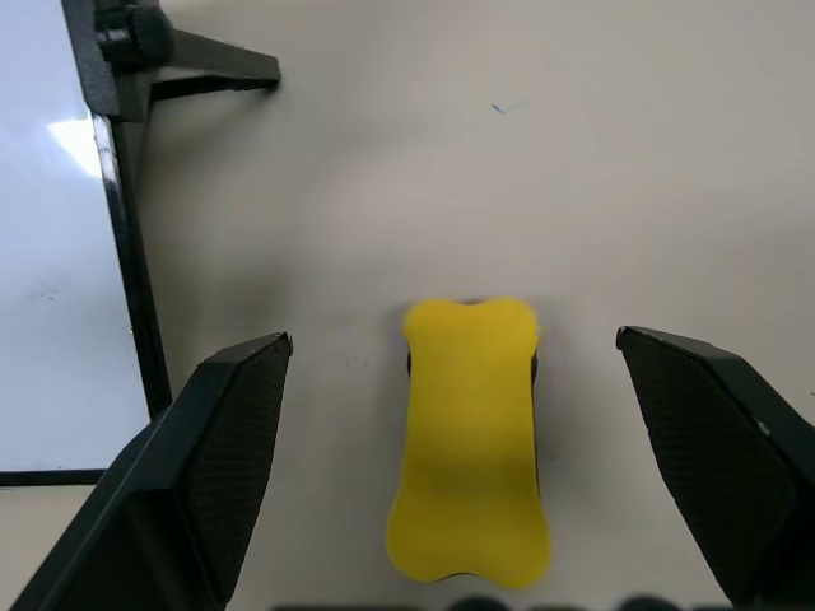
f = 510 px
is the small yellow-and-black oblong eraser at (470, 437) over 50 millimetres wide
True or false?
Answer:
False.
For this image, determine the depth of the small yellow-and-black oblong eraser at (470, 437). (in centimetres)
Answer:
11.9 centimetres.
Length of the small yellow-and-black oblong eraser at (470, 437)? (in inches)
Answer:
2.5 inches.
